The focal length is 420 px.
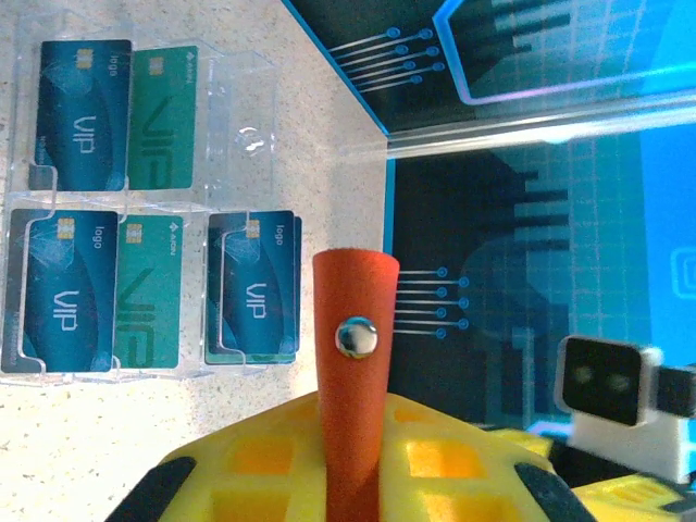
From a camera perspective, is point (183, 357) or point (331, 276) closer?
point (331, 276)

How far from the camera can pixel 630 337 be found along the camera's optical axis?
63.8cm

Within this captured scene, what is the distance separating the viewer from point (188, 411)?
334 mm

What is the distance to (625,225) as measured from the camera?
2.188 feet

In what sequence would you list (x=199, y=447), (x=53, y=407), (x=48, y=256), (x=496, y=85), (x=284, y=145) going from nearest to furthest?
1. (x=199, y=447)
2. (x=48, y=256)
3. (x=53, y=407)
4. (x=284, y=145)
5. (x=496, y=85)

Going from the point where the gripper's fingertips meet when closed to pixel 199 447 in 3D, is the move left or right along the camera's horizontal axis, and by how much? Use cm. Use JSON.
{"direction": "left", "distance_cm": 2.4}

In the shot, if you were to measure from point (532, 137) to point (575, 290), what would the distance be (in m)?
0.275

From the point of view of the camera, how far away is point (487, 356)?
0.720m

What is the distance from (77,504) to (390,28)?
582 mm

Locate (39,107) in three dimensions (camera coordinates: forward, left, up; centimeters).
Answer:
(23.1, 17.0, 8.5)

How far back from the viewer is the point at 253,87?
273 mm

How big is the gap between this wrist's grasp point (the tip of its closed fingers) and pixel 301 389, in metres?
0.419

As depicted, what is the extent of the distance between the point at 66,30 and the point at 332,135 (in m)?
0.361

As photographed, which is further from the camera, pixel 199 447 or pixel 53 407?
pixel 53 407

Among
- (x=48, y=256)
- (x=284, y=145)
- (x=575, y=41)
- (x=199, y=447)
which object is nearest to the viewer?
(x=199, y=447)

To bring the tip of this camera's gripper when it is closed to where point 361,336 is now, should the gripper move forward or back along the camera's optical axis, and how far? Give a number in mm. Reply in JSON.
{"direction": "back", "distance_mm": 30}

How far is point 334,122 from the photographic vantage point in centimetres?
58.9

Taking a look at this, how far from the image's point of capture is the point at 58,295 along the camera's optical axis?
0.723 ft

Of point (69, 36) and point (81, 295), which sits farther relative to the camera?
point (69, 36)

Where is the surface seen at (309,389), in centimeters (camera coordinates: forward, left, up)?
(50.8, 4.6, -15.5)

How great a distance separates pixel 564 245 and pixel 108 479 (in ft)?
2.271

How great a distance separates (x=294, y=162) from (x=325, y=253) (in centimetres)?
44.0

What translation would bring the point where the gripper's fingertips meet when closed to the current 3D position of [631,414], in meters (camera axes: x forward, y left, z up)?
(0.111, -0.137, -0.041)

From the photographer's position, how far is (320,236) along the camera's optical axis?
1.782ft

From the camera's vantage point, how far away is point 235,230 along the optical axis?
0.258 meters

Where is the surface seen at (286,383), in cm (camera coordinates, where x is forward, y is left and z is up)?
(46.4, 6.7, -13.5)

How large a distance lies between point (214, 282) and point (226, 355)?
44 mm
